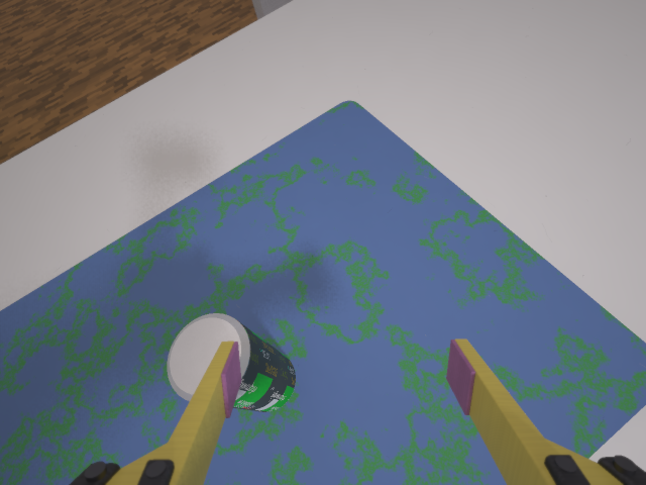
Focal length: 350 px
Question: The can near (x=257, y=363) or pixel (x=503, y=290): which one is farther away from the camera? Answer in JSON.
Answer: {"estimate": "pixel (x=503, y=290)"}

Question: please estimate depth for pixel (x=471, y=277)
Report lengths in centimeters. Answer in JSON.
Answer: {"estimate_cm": 34.2}

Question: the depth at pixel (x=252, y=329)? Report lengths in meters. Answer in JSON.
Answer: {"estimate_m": 0.351}

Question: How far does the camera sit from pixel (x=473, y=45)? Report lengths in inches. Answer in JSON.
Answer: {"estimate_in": 19.8}

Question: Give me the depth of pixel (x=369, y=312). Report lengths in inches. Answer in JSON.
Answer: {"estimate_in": 13.4}

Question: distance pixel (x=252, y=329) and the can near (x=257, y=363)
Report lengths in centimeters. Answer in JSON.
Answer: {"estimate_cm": 13.3}

